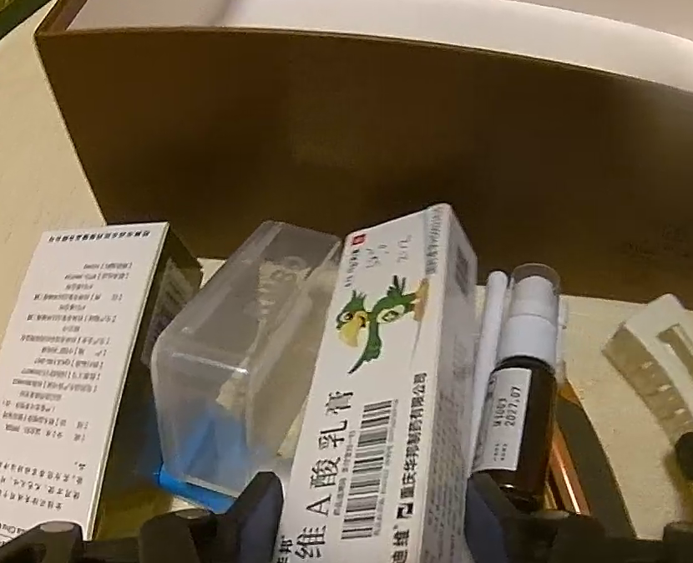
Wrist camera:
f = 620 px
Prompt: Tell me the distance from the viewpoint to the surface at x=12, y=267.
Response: 26.7 centimetres

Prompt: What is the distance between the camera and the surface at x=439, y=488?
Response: 13.7 centimetres

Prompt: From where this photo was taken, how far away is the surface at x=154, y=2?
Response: 26.6 centimetres

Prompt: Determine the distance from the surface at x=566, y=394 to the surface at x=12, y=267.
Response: 25.0 centimetres

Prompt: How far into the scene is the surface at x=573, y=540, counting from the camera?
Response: 8.7 centimetres

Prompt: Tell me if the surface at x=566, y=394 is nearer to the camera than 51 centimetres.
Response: yes

